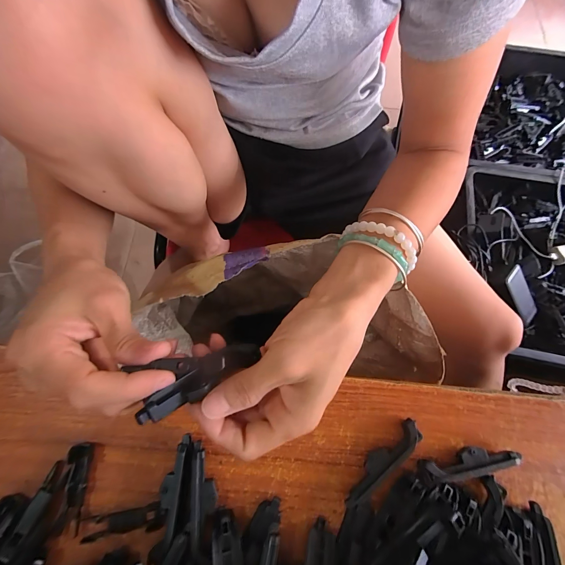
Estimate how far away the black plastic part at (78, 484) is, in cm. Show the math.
Edge pixels: (91, 442), (75, 536)
Actual size: about 6.8 cm
Apparent size = sqrt((91 - 75)^2 + (536 - 442)^2) = 95 px
Focal length: about 290 px
Depth = focal length * actual size / apparent size = 290 * 6.8 / 95 = 20.8 cm
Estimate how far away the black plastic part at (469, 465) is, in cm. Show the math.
Edge pixels: (418, 478), (516, 452)
Actual size: about 7.7 cm
Apparent size = sqrt((516 - 418)^2 + (478 - 452)^2) = 101 px
Depth = focal length * actual size / apparent size = 290 * 7.7 / 101 = 22.1 cm
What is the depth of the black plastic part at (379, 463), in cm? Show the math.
Edge pixels: (417, 426), (345, 501)
Actual size: about 7.8 cm
Apparent size = sqrt((417 - 345)^2 + (501 - 426)^2) = 104 px
Depth = focal length * actual size / apparent size = 290 * 7.8 / 104 = 21.8 cm
